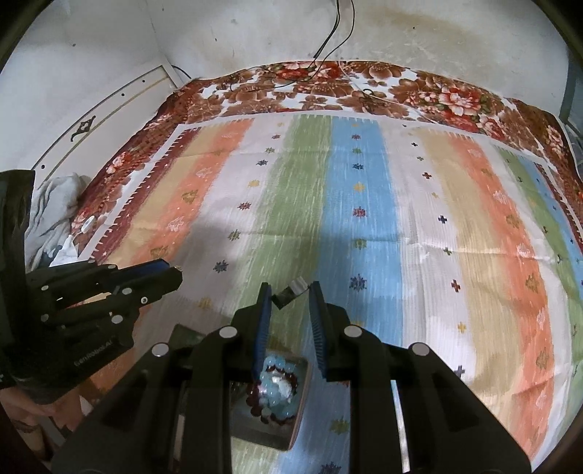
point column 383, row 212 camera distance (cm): 33.3
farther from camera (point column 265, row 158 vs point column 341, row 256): point column 265, row 158
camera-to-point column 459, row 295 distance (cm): 23.2
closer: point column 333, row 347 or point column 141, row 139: point column 333, row 347
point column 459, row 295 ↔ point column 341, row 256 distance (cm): 18.1
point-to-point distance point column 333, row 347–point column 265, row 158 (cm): 44.2
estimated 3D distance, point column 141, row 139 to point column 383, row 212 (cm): 87.2
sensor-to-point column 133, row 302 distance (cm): 10.5
